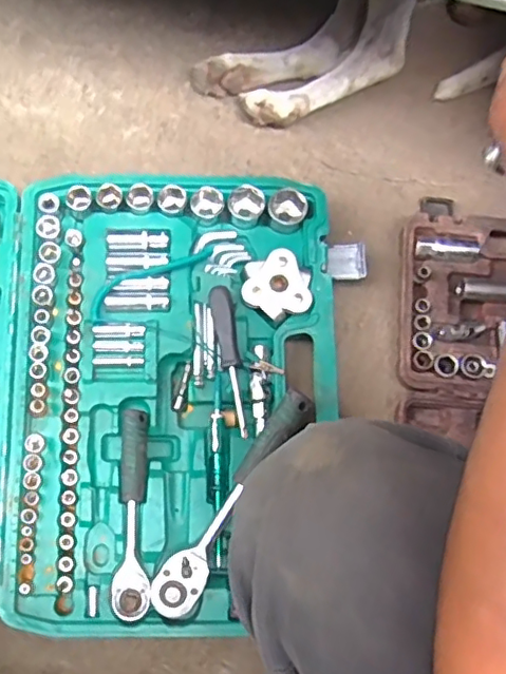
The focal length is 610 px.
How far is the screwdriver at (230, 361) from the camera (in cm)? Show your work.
Opposite edges: (217, 285), (246, 438)
Actual span across the line of sight ≈ 15.1 cm
Apparent span = √((246 − 217)² + (438 − 285)²) = 156 px
Depth = focal length × actual span ÷ apparent span = 610 × 15.1 ÷ 156 = 59.0 cm
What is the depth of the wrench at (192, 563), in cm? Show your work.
Opposite edges: (298, 392), (160, 615)
Actual span across the line of sight ≈ 24.6 cm
Apparent span = √((298 − 160)² + (615 − 392)²) = 262 px
Depth = focal length × actual span ÷ apparent span = 610 × 24.6 ÷ 262 = 57.3 cm
